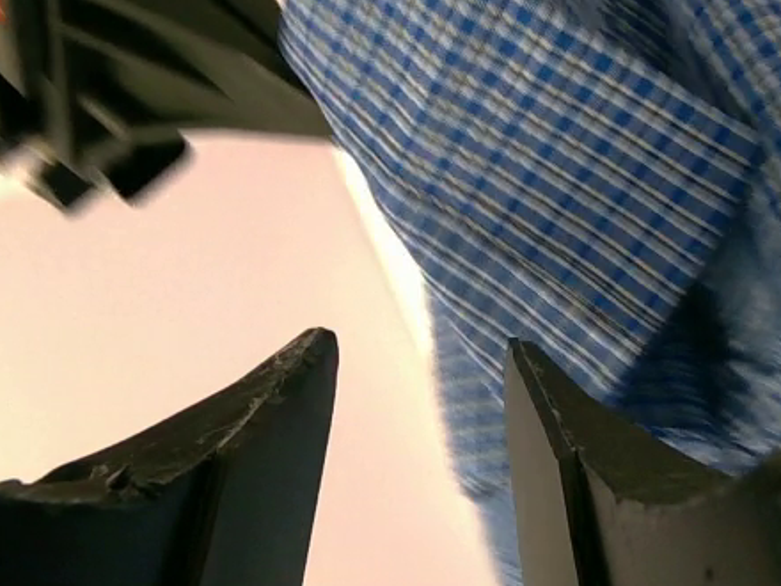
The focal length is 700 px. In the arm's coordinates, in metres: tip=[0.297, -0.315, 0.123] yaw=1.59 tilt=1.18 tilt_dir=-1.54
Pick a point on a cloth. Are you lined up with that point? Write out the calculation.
Cloth: pixel (636, 171)
Spot straight below the gripper: (631, 282)
Error right in the image ≈ -0.013 m
Error up in the image ≈ 0.022 m
Image right, in the arm's axes = (cos(yaw), sin(yaw)) = (cos(1.59), sin(1.59)) = (-0.019, 1.000)
Image up, in the arm's axes = (-sin(yaw), cos(yaw)) = (-1.000, -0.019)
Move = error right × image right + error up × image up = -0.013 × (-0.019, 1.000) + 0.022 × (-1.000, -0.019) = (-0.022, -0.013) m
New position = tip + move = (0.297, -0.315) + (-0.022, -0.013) = (0.275, -0.328) m
Length of the move = √((-0.022)² + (-0.013)²) = 0.026 m
Lined up (within 0.02 m)? 0.026 ≥ 0.02, so no
